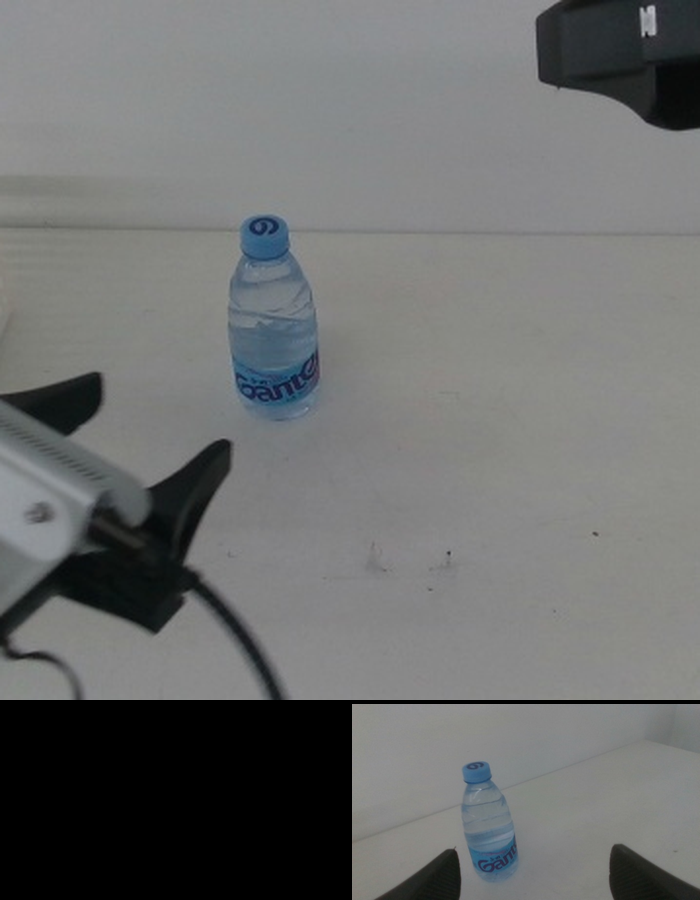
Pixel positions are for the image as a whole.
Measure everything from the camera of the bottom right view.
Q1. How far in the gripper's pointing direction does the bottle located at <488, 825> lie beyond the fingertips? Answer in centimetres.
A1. 16.5 centimetres

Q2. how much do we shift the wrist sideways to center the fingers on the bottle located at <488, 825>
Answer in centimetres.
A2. left by 4.9 centimetres

